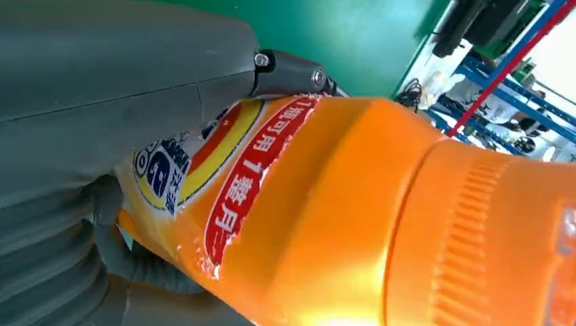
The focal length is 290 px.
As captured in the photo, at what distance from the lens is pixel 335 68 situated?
1.683 ft

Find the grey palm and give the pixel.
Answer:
(102, 156)

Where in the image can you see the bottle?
(354, 217)

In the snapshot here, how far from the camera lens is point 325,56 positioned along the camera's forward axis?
46.0 centimetres
